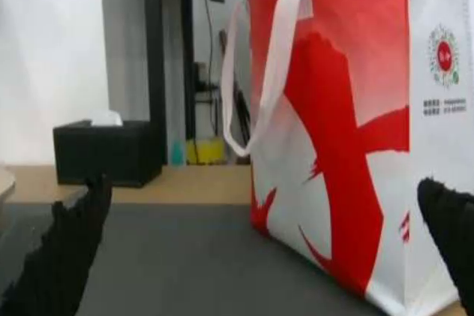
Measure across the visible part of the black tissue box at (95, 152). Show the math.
Real size ≈ 22.0 cm
Endpoints: (54, 152), (159, 154)
Apparent size = √((159 − 54)² + (154 − 152)²) = 105 px
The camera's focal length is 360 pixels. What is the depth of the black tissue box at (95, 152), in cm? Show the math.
Depth = focal length × real size ÷ apparent size = 360 × 22.0 ÷ 105 = 75.4 cm
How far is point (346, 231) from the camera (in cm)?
37.3
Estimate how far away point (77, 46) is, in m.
0.91
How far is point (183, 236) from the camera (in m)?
0.55
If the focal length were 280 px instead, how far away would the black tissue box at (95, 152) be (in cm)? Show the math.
Depth = focal length × real size ÷ apparent size = 280 × 22.0 ÷ 105 = 58.7 cm
